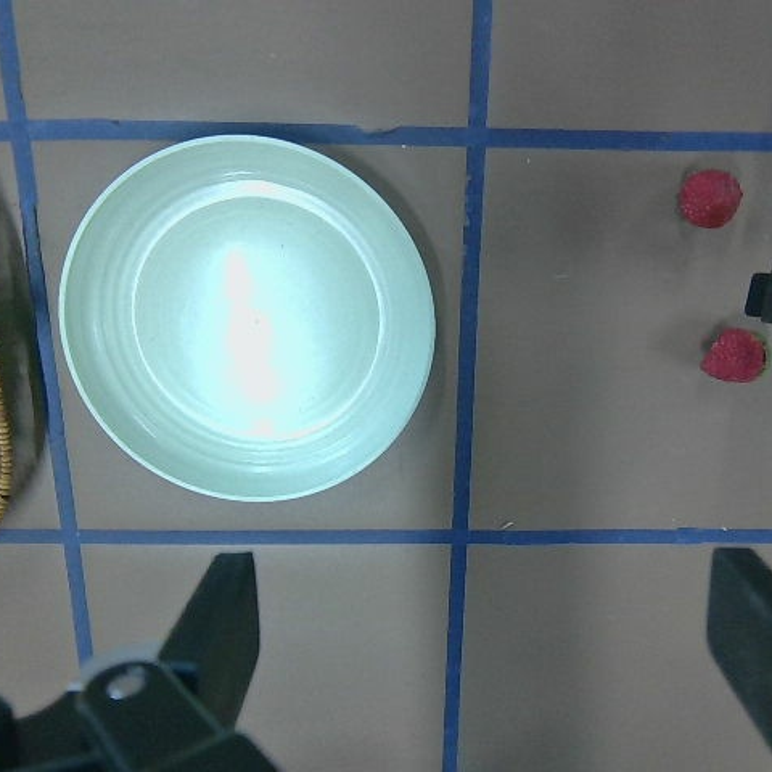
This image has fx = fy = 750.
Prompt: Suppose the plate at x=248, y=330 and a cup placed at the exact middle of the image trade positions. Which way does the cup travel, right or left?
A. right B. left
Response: B.

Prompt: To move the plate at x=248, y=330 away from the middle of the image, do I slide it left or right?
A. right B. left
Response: B.

